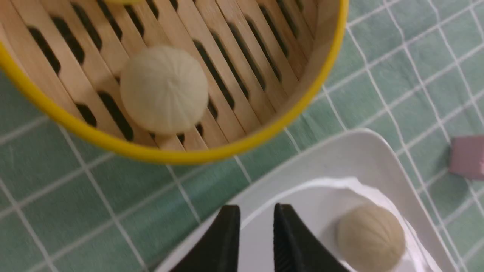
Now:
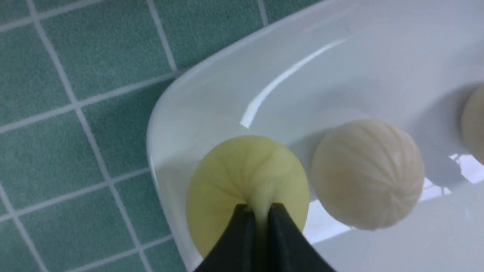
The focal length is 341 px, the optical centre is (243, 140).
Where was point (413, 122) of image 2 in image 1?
hidden
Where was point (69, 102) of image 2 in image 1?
out of view
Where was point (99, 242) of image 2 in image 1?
out of view
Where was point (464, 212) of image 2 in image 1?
out of view
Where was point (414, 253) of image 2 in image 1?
out of view
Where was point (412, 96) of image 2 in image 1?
hidden
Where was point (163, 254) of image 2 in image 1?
out of view
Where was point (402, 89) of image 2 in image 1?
hidden
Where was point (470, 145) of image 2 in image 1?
[344, 257]
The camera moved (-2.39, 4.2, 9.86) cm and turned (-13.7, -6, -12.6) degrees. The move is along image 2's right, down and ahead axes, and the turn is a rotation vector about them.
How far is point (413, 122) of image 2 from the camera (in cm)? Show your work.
Same point in image 1: hidden, so can't triangulate
Estimated depth ≈ 18.1 cm
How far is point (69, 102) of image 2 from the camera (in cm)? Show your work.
Same point in image 1: out of view, so can't triangulate
Estimated depth ≈ 16.0 cm
